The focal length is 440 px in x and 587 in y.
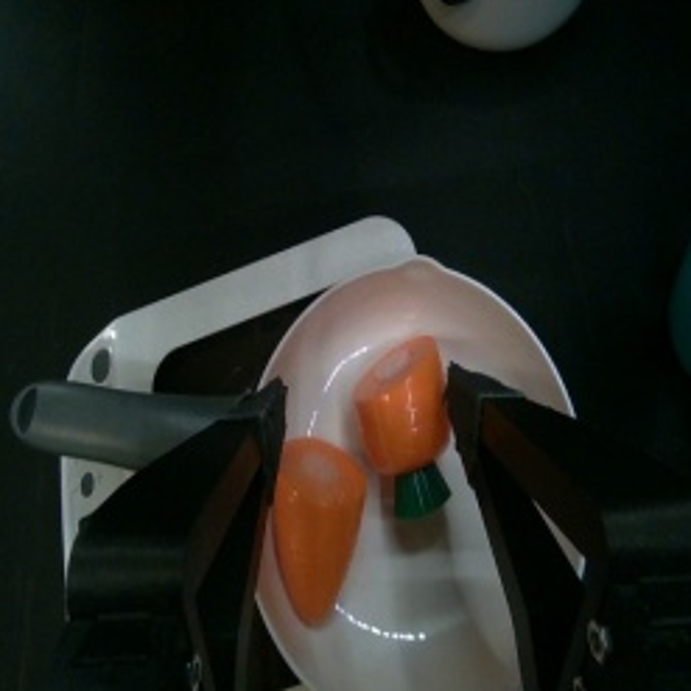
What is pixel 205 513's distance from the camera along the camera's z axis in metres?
0.079

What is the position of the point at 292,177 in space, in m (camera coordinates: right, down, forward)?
(-0.030, -0.071, 0.248)

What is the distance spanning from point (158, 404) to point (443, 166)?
0.173 meters

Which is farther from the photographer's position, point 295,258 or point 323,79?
point 323,79

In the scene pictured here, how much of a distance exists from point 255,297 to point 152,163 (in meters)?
0.113

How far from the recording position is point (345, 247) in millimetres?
204

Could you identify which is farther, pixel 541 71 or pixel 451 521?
pixel 541 71

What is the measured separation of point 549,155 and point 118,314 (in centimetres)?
24.2

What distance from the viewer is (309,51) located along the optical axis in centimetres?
27.4

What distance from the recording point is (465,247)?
227mm

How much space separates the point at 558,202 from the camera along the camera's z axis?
230 mm

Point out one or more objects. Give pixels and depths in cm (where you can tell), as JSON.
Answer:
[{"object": "white kitchen scale", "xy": [155, 351], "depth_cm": 20.2}, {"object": "white bowl", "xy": [502, 362]}]

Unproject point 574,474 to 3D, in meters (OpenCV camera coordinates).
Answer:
(0.043, 0.018, 0.082)

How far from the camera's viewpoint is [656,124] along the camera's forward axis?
23.7cm

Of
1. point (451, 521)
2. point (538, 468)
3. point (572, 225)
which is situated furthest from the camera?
point (572, 225)

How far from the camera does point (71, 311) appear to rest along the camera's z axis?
0.777 ft

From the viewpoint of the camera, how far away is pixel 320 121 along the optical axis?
258mm

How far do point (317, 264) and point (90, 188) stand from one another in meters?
0.155
